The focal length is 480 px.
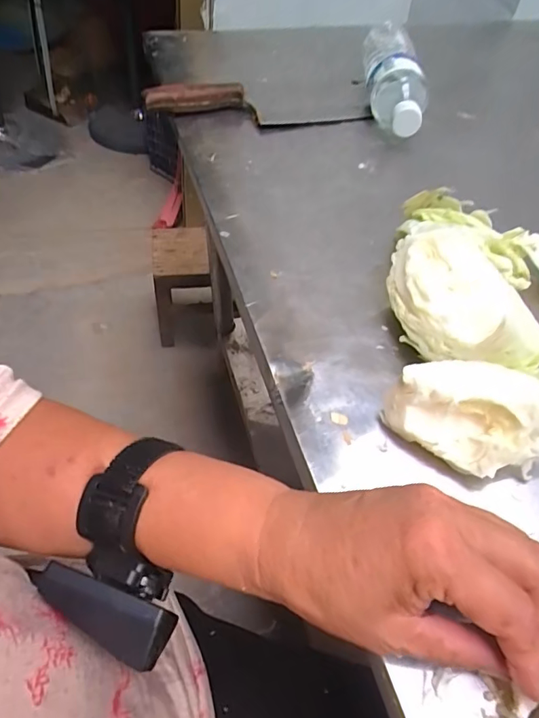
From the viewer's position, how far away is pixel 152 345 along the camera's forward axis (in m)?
1.39

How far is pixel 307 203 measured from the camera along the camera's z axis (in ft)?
1.52

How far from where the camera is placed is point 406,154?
54.8 cm

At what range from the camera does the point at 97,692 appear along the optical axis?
244mm

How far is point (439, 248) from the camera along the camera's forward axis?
0.35m

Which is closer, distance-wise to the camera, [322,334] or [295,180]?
[322,334]

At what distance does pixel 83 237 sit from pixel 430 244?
5.018ft

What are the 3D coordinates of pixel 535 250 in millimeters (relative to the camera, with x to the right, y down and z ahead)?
(225, -91, 403)

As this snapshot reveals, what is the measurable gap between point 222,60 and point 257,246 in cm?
44.5

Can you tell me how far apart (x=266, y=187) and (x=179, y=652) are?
42.9 cm

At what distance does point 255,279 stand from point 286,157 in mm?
213

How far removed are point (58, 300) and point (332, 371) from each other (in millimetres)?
1293

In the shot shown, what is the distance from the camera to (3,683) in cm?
19.7

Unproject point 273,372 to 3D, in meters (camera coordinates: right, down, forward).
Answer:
(0.003, 0.010, 0.334)

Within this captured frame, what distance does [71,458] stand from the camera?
251 millimetres

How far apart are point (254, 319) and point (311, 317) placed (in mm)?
43

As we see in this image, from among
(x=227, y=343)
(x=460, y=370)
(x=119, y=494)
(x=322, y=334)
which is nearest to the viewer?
(x=119, y=494)

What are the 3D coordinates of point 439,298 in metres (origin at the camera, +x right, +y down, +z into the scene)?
(0.126, -0.045, 0.353)

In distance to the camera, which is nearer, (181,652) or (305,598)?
(305,598)

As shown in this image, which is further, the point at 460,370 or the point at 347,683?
the point at 347,683

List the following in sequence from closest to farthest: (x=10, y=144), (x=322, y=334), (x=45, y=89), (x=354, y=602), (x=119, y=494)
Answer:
(x=354, y=602) → (x=119, y=494) → (x=322, y=334) → (x=10, y=144) → (x=45, y=89)

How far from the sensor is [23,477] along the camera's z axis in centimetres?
25.2

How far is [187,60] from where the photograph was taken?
2.231 ft
